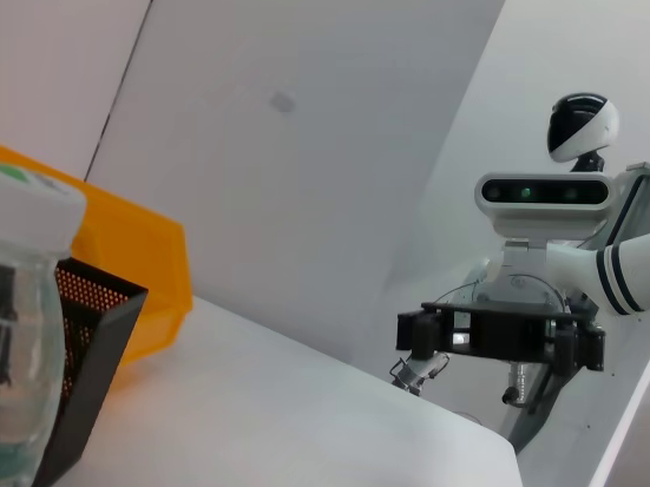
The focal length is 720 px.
<question>Estimate the camera's range to pixel x=140, y=152. Tell me briefly.</question>
<answer>Roughly 90.5 centimeters from the viewpoint.</answer>
<question>Which is nearest the camera out of pixel x=592, y=455 and pixel x=615, y=157? Answer in a sentence.</question>
<answer>Pixel x=592, y=455 is nearer the lens.</answer>
<question>Is the camera closer to pixel x=368, y=441 than to pixel x=300, y=221?</question>
<answer>yes</answer>
<question>Can you see whether pixel x=262, y=429 or pixel x=435, y=238 is farther from the camera? Tell me briefly.</question>
<answer>Pixel x=435, y=238, I'd say.</answer>
<question>Tell me how far it is between pixel x=615, y=157 and pixel x=300, y=221. Tell me briefly.</question>
<answer>Looks like 197.4 centimeters.</answer>
<question>Not the pixel distance, the real one: how far is pixel x=140, y=152 from pixel x=435, y=238? Answer in a sentence.</question>
<answer>That's roughly 184.3 centimeters.</answer>
